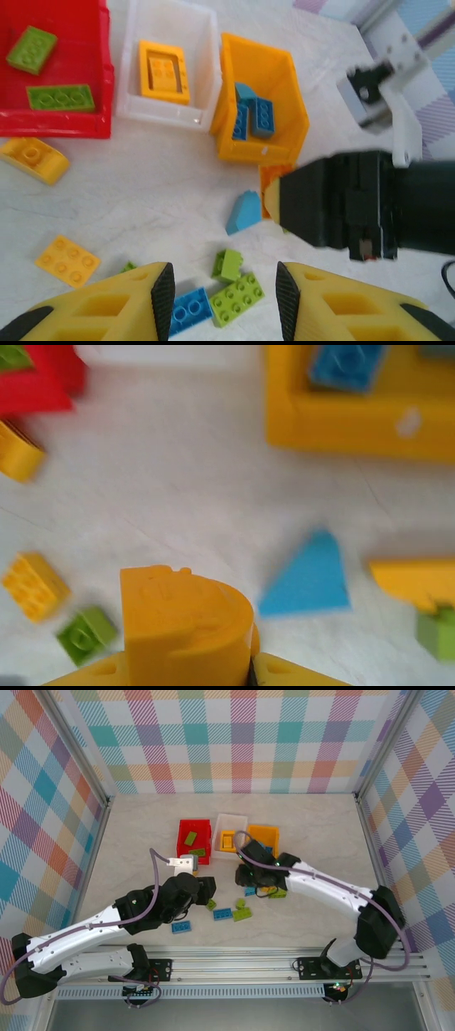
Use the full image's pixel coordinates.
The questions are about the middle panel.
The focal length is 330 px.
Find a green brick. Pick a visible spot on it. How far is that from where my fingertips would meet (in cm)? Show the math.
Where the fingertips would meet: at (192, 670), depth ~ 9.3 cm
Green brick: at (437, 633), depth ~ 15.6 cm
Ahead = object depth - fingertip depth = 15.6 - 9.3 = 6.3 cm
Right of the fingertips ~ 11.9 cm
Down from the fingertips ~ 0.7 cm
Total distance = sqrt(ahead**2 + right**2 + down**2) = sqrt(6.3**2 + 11.9**2 + 0.7**2) = 13.5 cm
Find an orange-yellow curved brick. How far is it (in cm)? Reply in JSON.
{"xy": [185, 645], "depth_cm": 6.4}
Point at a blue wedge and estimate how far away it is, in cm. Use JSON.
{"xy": [307, 579], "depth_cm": 17.3}
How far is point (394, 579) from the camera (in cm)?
16.0
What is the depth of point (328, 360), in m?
0.170
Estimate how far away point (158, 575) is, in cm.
8.7
